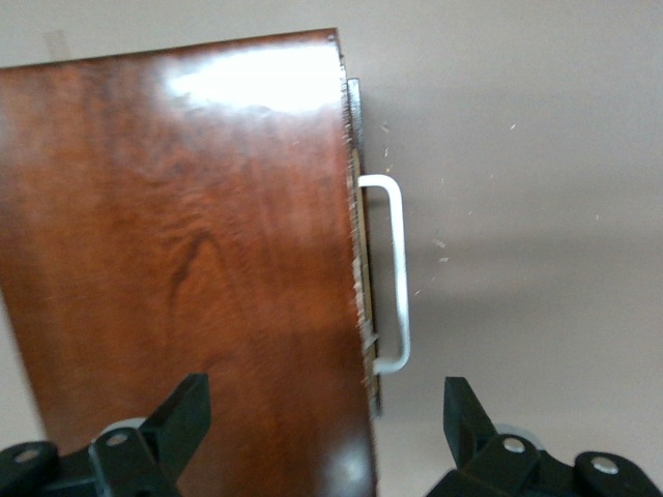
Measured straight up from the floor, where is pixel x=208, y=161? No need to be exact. Approx. 21 cm.
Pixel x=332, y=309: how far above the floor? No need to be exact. Approx. 21 cm.
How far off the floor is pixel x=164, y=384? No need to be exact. Approx. 21 cm.
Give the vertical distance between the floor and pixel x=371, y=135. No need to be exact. Approx. 0 cm.
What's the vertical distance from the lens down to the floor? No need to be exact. Approx. 47 cm.
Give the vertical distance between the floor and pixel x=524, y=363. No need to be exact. Approx. 0 cm.
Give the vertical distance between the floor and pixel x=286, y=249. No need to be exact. Approx. 21 cm.
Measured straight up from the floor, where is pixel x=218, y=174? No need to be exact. Approx. 21 cm.
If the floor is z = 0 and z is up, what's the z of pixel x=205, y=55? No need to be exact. Approx. 21 cm.
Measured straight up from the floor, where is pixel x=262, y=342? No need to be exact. Approx. 21 cm.
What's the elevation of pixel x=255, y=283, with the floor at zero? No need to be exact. Approx. 21 cm.
